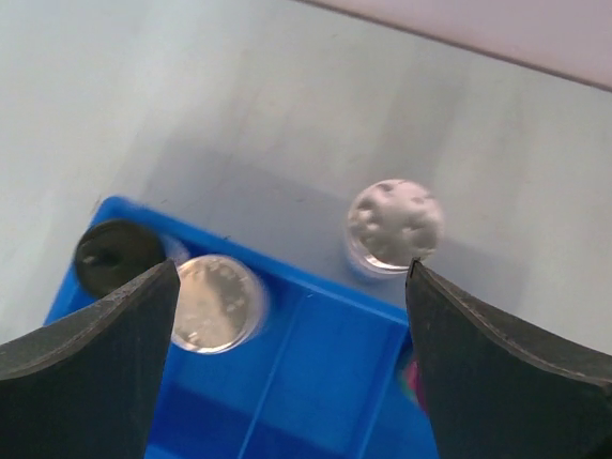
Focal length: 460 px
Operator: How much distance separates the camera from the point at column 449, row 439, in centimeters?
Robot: 10.9
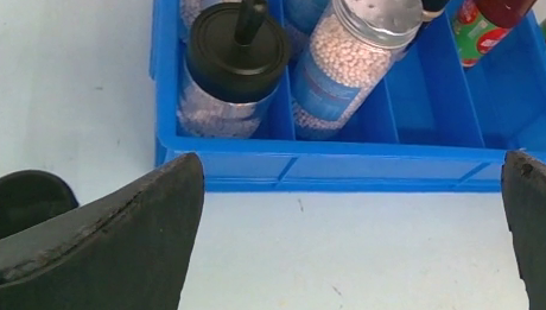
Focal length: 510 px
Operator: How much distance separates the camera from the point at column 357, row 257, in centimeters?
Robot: 40.2
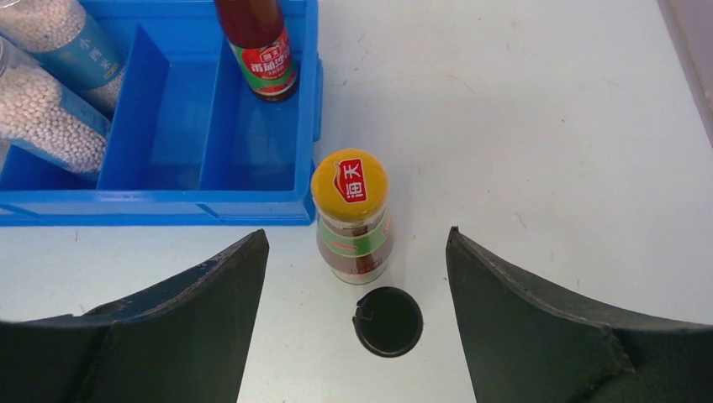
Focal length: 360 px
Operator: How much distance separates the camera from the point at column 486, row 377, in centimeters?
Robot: 10.4
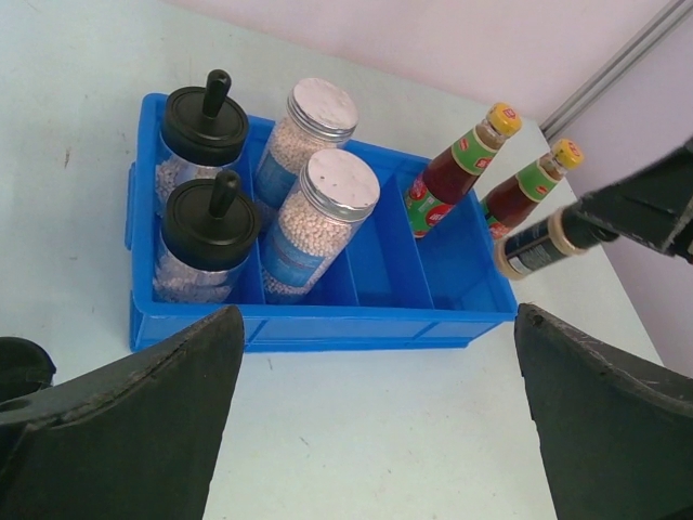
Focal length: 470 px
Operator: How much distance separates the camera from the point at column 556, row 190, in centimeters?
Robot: 80.9
